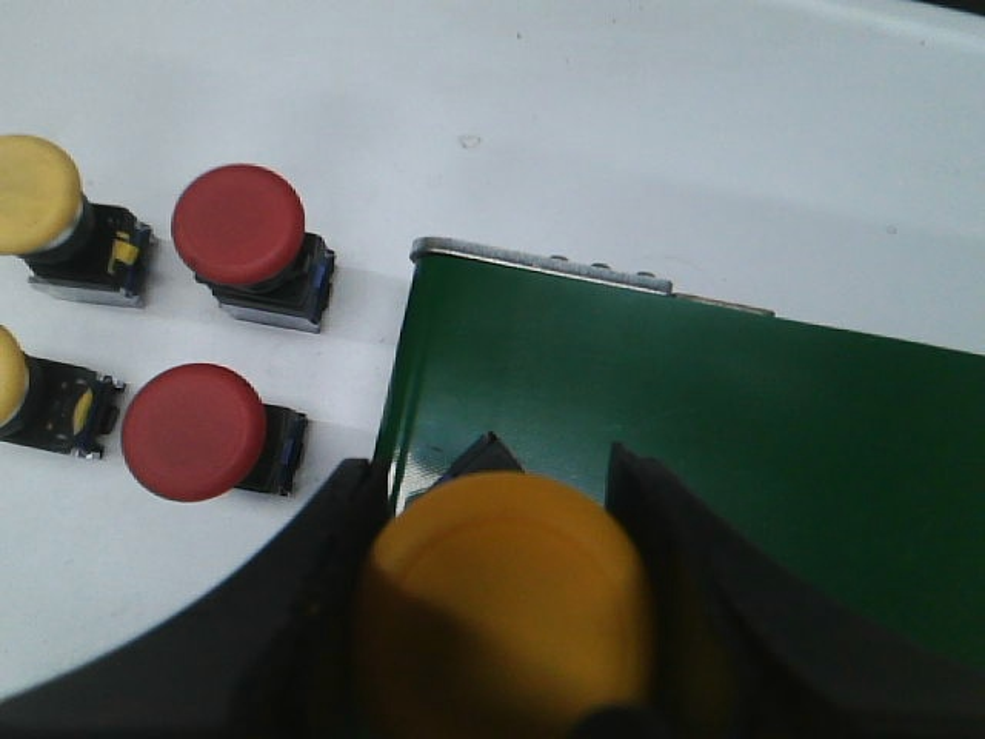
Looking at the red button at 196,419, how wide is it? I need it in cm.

4 cm

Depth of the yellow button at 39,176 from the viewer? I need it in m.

0.22 m

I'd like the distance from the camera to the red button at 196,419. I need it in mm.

207 mm

